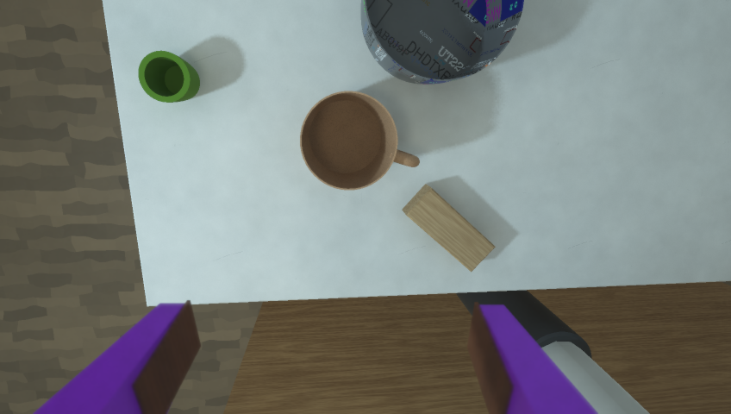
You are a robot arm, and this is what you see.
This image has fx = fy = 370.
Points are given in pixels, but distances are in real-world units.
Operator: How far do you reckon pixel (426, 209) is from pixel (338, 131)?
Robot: About 115 mm
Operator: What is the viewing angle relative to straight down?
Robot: About 14°
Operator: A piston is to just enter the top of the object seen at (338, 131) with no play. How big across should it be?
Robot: About 75 mm
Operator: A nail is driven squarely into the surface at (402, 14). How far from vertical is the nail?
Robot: About 0°
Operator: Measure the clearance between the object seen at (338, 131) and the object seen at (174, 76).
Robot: About 102 mm
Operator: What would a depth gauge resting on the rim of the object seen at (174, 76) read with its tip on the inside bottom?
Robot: About 33 mm
